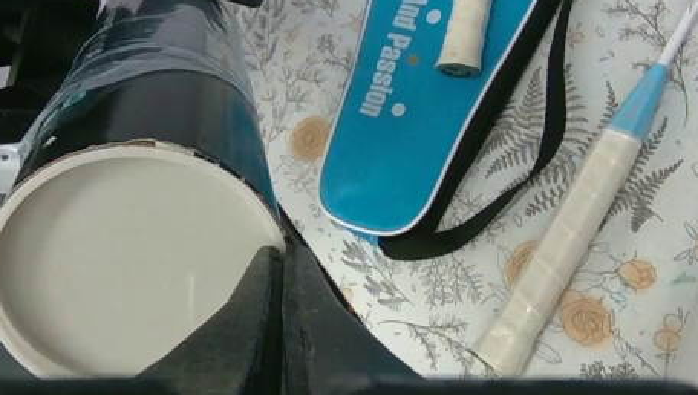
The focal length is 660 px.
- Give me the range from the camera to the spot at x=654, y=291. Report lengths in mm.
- 393 mm.
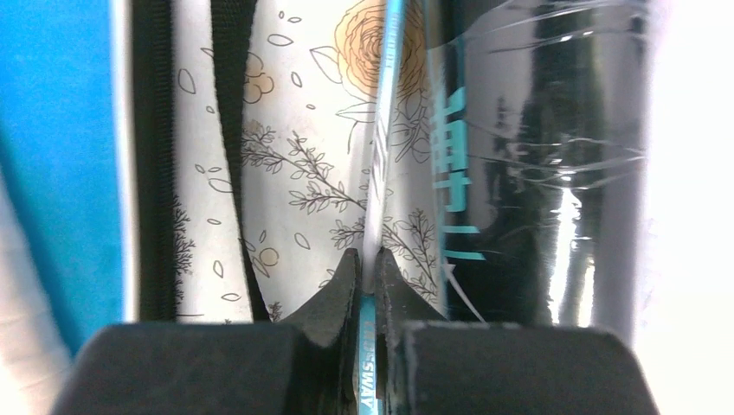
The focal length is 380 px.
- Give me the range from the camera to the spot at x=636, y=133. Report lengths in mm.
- 100 mm.
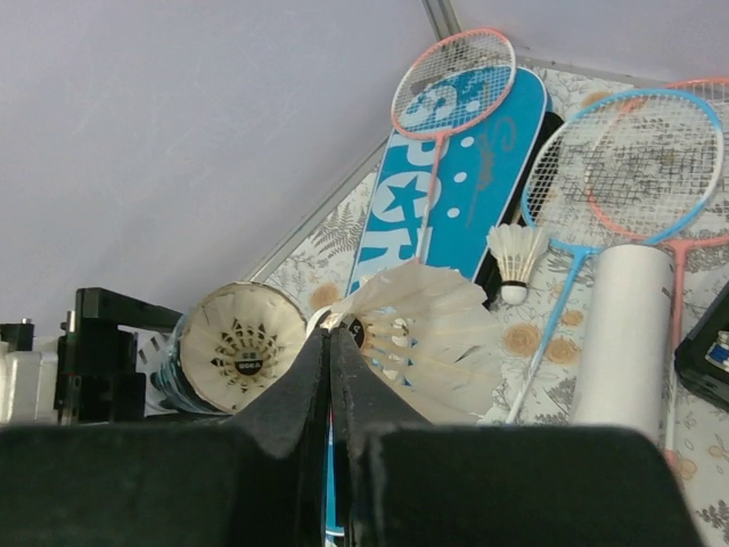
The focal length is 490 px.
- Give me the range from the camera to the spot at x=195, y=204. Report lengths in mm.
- 762 mm.
